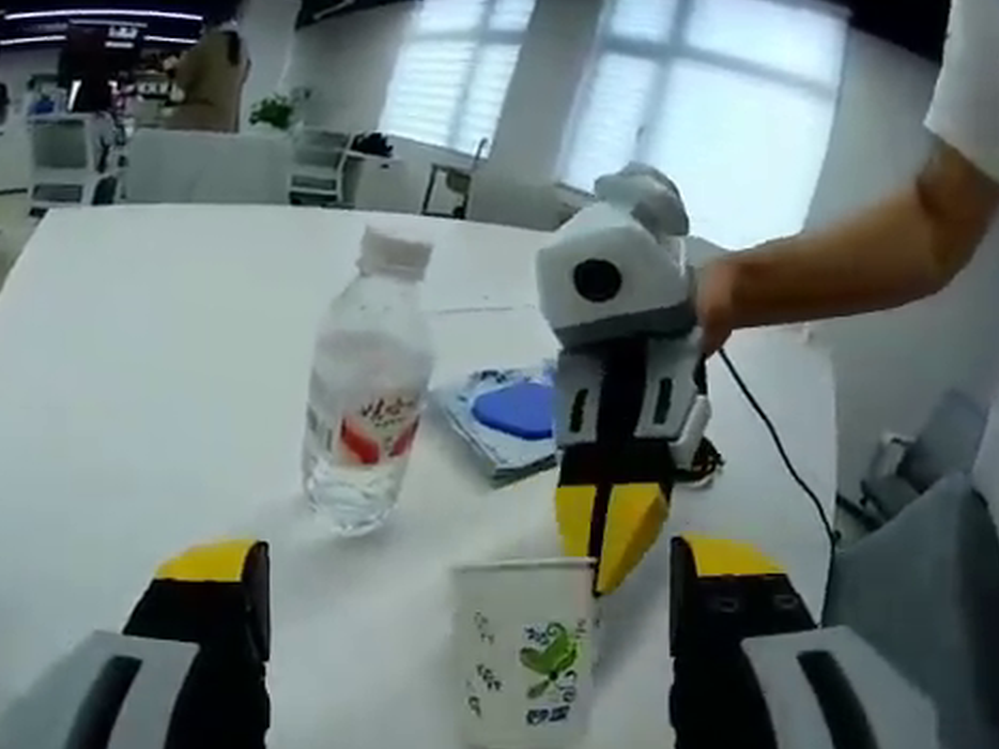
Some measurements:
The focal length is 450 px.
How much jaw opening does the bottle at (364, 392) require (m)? About 0.06 m.
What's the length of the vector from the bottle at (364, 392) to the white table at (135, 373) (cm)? About 26 cm.
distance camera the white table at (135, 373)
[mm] About 305 mm.
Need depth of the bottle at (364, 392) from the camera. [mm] About 203 mm.
